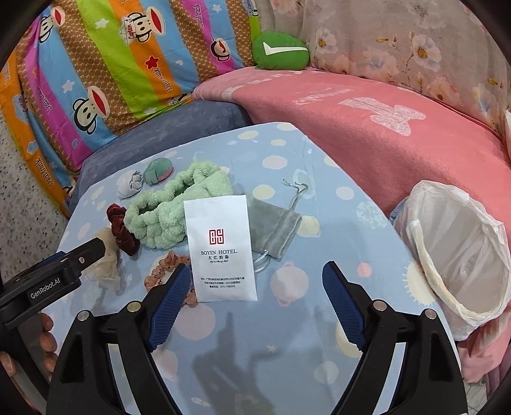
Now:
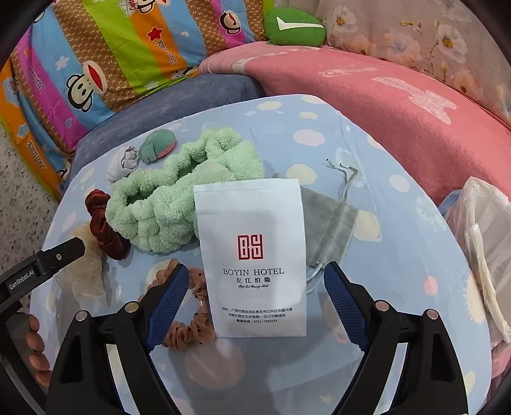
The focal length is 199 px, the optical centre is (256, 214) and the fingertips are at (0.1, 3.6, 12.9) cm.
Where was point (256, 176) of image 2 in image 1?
[225, 194]
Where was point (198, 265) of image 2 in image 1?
[187, 254]
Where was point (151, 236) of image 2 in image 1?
[156, 236]
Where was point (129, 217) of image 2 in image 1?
[141, 222]
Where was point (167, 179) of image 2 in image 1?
[167, 197]
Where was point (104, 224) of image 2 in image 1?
[122, 227]
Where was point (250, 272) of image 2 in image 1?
[216, 252]
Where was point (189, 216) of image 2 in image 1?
[181, 221]
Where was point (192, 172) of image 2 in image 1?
[184, 192]
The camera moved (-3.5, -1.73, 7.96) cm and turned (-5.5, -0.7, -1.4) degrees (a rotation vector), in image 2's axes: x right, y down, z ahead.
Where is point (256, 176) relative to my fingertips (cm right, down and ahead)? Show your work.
In image 1: (225, 194)
Lens distortion: small
With the camera's turn undone = (225, 194) rotated by (5.5, 0.7, 1.4) degrees = (228, 174)
Parallax in x = 228 − 256 = -28 px
Pixels from centre = 228 − 256 = -28 px
Depth = (focal length × move right − pixels from centre × move ahead) ÷ parallax = (199 × (-3.5) − (-28) × 7.96) ÷ (-28) = (-696.5 − (-222.88)) ÷ (-28) = -473.62 ÷ (-28) = 16.9 cm
Right of the camera = (x − centre x) × depth ÷ focal length = (256 − 256) × 16.9 ÷ 199 = 0.0 cm
Down from the camera = (y − centre y) × depth ÷ focal length = (176 − 214) × 16.9 ÷ 199 = -3.2 cm
Offset = (right, down, depth) − fingertips = (0.0, -3.2, 16.9) − (0.1, 3.6, 12.9) = (-0.1, -6.8, 4.0) cm
Would the fingertips close on that exact spot? no
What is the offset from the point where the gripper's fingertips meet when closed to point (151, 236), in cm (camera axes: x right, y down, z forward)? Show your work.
In image 1: (156, 236)
Lens distortion: noticeable, but triangulation still works here
With the camera's turn undone = (156, 236) rotated by (5.5, 0.7, 1.4) degrees = (159, 214)
Parallax in y = 214 − 236 = -22 px
Pixels from centre = 214 − 214 = 0 px
Depth = (focal length × move down − pixels from centre × move ahead) ÷ parallax = (199 × (-1.73) − 0 × 7.96) ÷ (-22) = (-344.27 − 0) ÷ (-22) = -344.27 ÷ (-22) = 15.6 cm
Right of the camera ≈ -9.2 cm
Down from the camera ≈ 1.9 cm
Offset = (right, down, depth) − fingertips = (-9.2, 1.9, 15.6) − (0.1, 3.6, 12.9) = (-9.3, -1.7, 2.7) cm
Would the fingertips close on that exact spot? no
